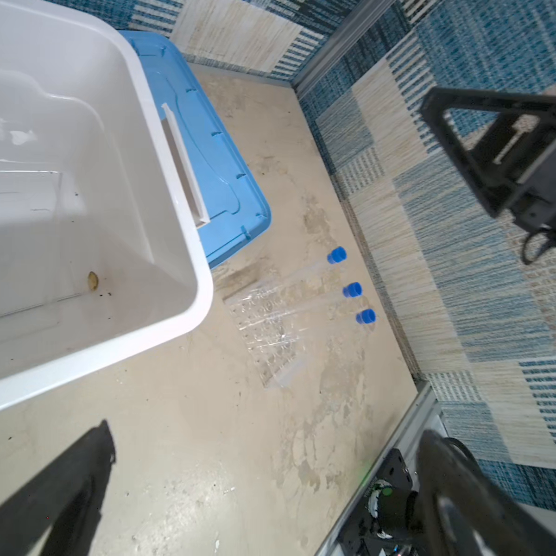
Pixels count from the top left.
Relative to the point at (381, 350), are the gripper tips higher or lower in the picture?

Lower

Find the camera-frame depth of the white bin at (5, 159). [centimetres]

32.2

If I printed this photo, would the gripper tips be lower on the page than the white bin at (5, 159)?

Yes

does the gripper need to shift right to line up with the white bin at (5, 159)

No

